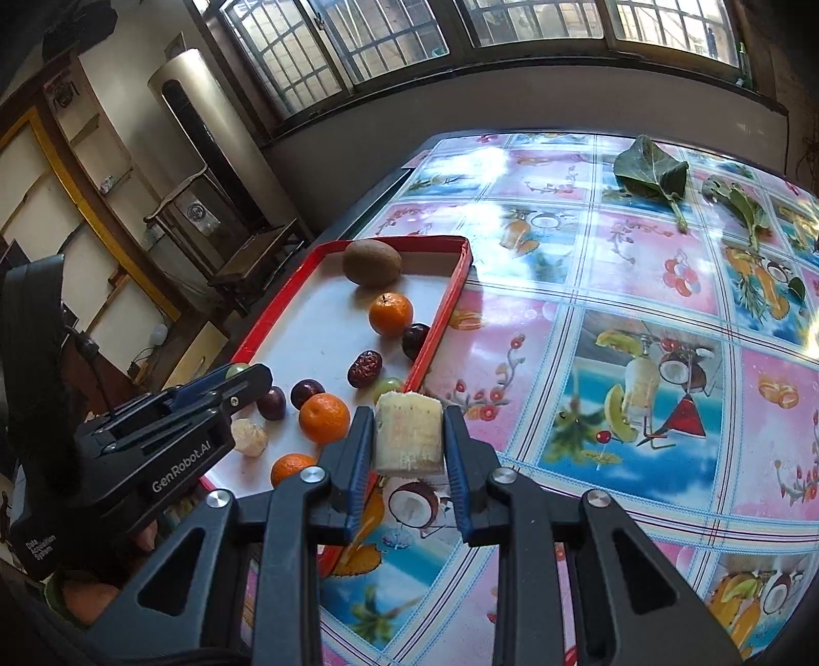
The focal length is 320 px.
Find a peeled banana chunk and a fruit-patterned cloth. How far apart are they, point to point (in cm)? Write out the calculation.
Peeled banana chunk: at (408, 432), depth ≈ 10.8 cm
Fruit-patterned cloth: at (640, 318), depth ≈ 18.9 cm
Difference across the image ≈ 18.2 cm
Depth difference = 18.9 − 10.8 = 8.1 cm
Straight-line distance = √(difference across the image² + depth difference²) = √(18.2² + 8.1²) = 19.9 cm
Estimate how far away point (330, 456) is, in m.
0.089
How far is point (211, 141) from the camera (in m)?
1.226
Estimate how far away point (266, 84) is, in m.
1.361
